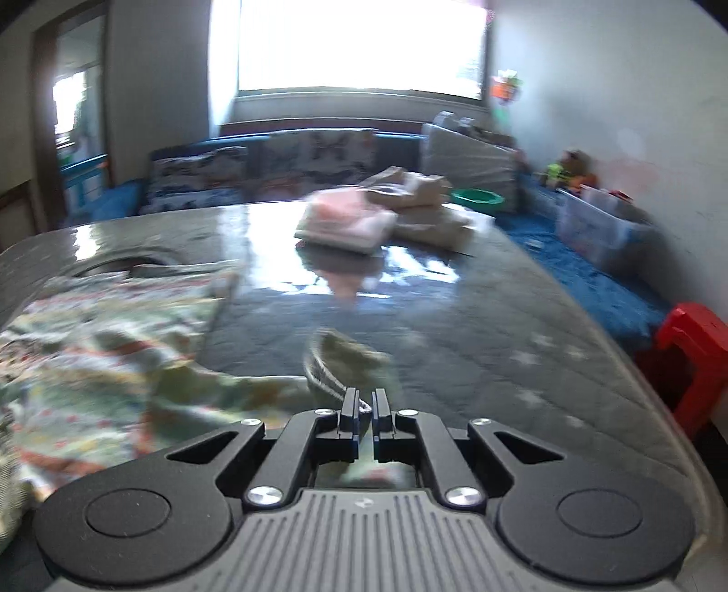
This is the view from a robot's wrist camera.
**Question:** Depth of pixel 155,361 from the viewer?
[A] 43 cm
[B] 23 cm
[C] 81 cm
**Answer:** [B]

**Question:** Who's farther from the camera here, pixel 477,165 or the shirt at 91,346?
[A] the shirt at 91,346
[B] pixel 477,165
**Answer:** [B]

**Question:** Which one is closer to the lens, pixel 166,304 or pixel 588,543, in this image?
[A] pixel 588,543
[B] pixel 166,304
**Answer:** [A]

**Question:** Is pixel 223,196 nearer to the camera than pixel 185,277, or the other way round?
[A] pixel 185,277
[B] pixel 223,196
**Answer:** [A]

**Question:** If you stretched a string from pixel 166,304 straight to pixel 155,361, how long would it be?
[A] 49 cm
[B] 6 cm
[C] 24 cm
[D] 12 cm
**Answer:** [D]

